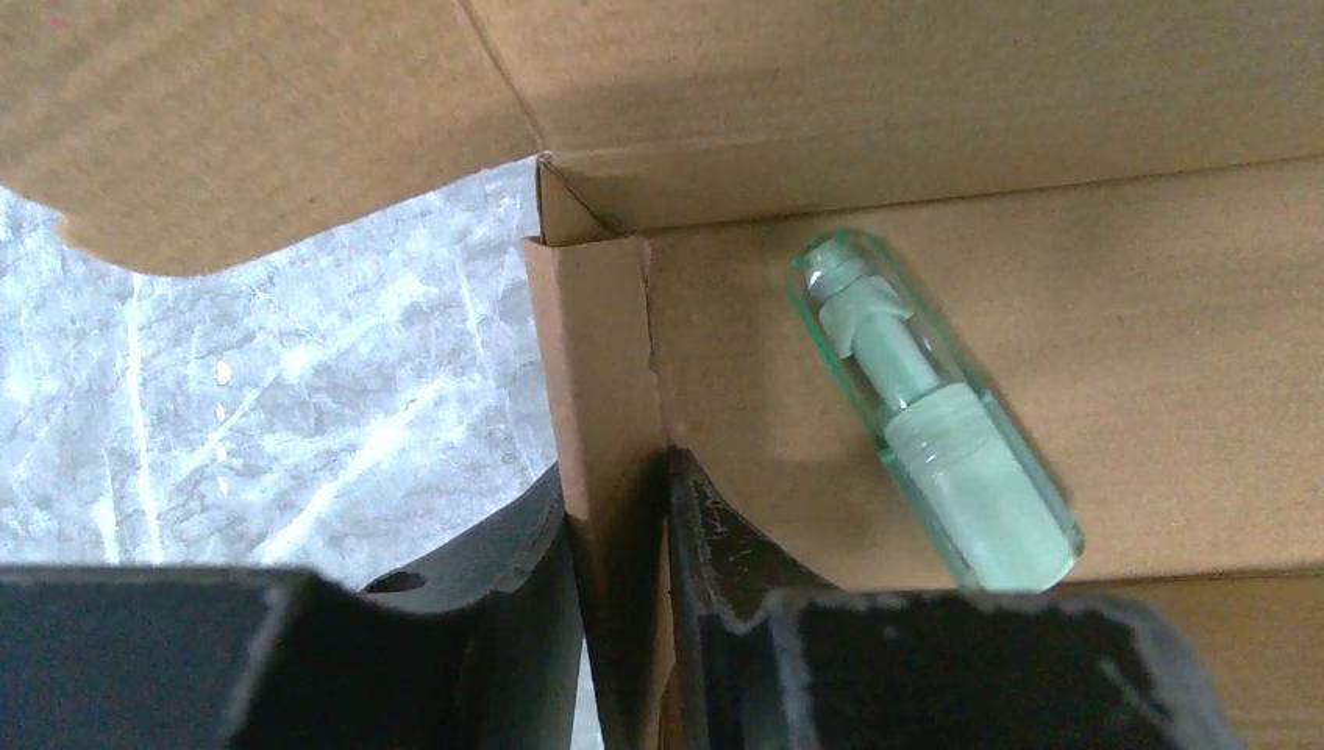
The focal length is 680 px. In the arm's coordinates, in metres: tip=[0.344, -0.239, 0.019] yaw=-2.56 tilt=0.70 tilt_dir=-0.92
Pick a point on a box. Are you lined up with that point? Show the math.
Box: at (1068, 144)
Where the gripper would land, going straight down: (632, 458)
Offset right in the image ≈ 0.071 m
Offset up in the image ≈ 0.063 m
Image right, in the arm's axes = (cos(yaw), sin(yaw)) = (cos(-2.56), sin(-2.56)) = (-0.836, -0.549)
Image up, in the arm's axes = (-sin(yaw), cos(yaw)) = (0.549, -0.836)
Move = offset right · image right + offset up · image up = 0.071 · (-0.836, -0.549) + 0.063 · (0.549, -0.836) = (-0.025, -0.092) m
New position = tip + move = (0.344, -0.239) + (-0.025, -0.092) = (0.319, -0.331) m
Length of the move = √((-0.025)² + (-0.092)²) = 0.095 m
Lined up (within 0.02 m)? 0.095 ≥ 0.02, so no
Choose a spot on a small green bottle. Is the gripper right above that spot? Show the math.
Small green bottle: at (962, 464)
Where the gripper would land, going straight down: (632, 458)
Offset right in the image ≈ 0.065 m
Offset up in the image ≈ 0.005 m
Image right, in the arm's axes = (cos(yaw), sin(yaw)) = (cos(-2.56), sin(-2.56)) = (-0.836, -0.549)
Image up, in the arm's axes = (-sin(yaw), cos(yaw)) = (0.549, -0.836)
Move = offset right · image right + offset up · image up = 0.065 · (-0.836, -0.549) + 0.005 · (0.549, -0.836) = (-0.052, -0.040) m
New position = tip + move = (0.344, -0.239) + (-0.052, -0.040) = (0.292, -0.279) m
Length of the move = √((-0.052)² + (-0.040)²) = 0.066 m
Lined up (within 0.02 m)? 0.066 ≥ 0.02, so no
